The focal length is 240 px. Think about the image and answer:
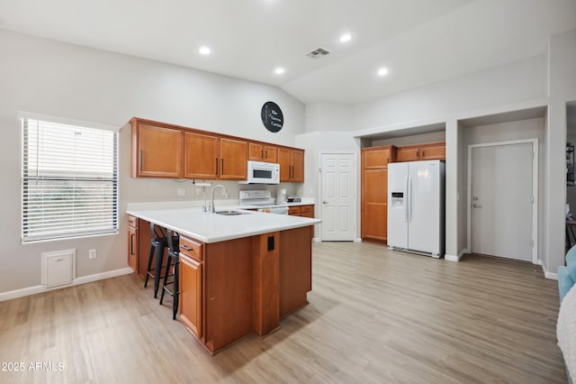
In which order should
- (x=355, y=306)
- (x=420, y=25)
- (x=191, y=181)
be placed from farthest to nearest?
(x=191, y=181)
(x=420, y=25)
(x=355, y=306)

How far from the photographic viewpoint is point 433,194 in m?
4.32

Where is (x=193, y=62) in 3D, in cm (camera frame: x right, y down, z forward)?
(-151, -207, 391)

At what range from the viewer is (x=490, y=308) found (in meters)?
2.49

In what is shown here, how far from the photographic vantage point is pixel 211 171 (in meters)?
4.01

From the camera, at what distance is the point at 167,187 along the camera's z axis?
3.81 m

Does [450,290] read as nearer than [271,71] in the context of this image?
Yes

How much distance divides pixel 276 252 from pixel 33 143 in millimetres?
3151

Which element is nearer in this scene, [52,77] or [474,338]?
[474,338]

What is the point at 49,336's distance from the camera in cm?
201

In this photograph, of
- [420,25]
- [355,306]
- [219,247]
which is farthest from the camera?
[420,25]

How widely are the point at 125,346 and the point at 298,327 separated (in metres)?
1.37

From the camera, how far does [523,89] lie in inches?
148

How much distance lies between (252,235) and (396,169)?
149 inches

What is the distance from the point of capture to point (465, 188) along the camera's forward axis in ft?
15.5

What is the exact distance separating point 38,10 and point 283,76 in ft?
11.1

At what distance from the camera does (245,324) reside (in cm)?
201

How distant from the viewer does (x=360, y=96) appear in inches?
214

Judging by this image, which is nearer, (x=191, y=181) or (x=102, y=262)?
(x=102, y=262)

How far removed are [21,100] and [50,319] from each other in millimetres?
2421

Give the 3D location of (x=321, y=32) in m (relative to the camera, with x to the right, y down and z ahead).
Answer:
(0.46, -2.16, 3.32)

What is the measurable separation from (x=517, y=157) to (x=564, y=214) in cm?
139

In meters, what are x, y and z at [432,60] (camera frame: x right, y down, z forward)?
(2.37, -2.15, 4.00)
